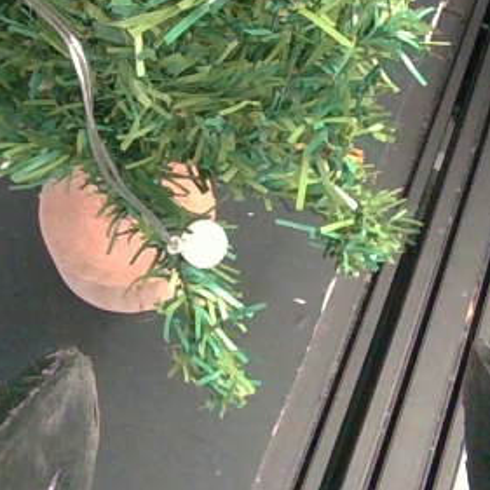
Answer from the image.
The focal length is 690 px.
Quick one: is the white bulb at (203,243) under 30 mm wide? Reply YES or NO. YES
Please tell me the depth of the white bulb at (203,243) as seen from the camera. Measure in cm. 22.0 cm
